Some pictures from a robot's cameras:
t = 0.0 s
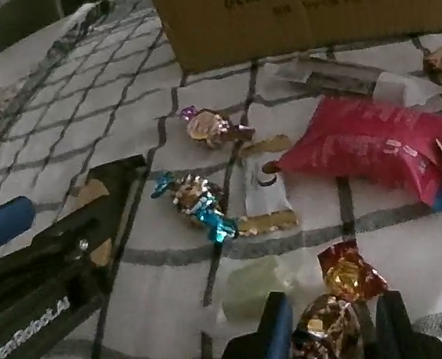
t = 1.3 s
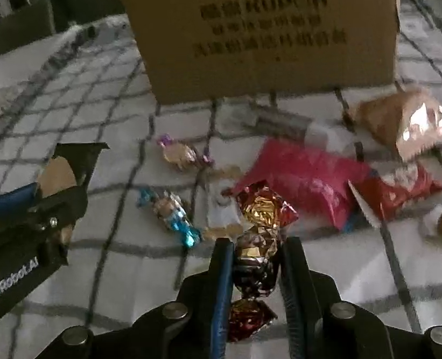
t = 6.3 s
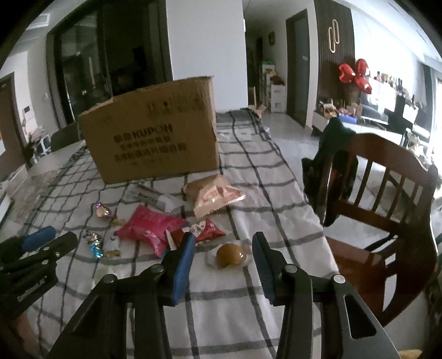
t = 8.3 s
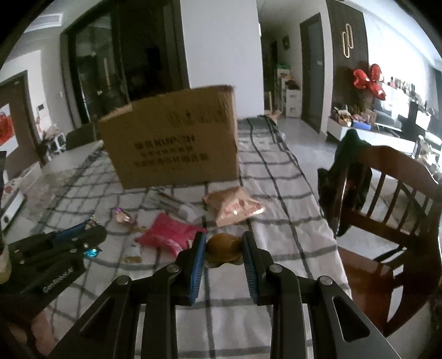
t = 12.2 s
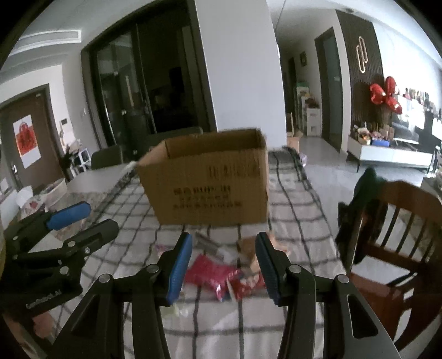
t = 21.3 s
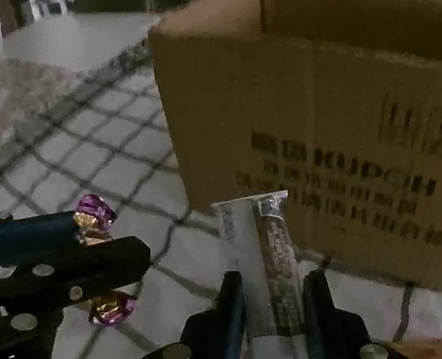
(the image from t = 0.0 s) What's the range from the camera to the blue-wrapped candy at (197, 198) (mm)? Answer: 182
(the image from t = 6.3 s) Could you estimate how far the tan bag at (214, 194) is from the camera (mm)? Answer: 193
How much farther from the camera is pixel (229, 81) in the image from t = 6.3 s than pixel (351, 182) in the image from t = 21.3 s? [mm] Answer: 973
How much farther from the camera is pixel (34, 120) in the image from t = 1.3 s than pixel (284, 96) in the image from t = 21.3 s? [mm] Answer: 216
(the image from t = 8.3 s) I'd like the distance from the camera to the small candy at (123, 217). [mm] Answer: 225
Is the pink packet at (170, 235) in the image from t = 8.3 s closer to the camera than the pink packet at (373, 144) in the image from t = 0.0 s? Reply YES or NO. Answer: NO.
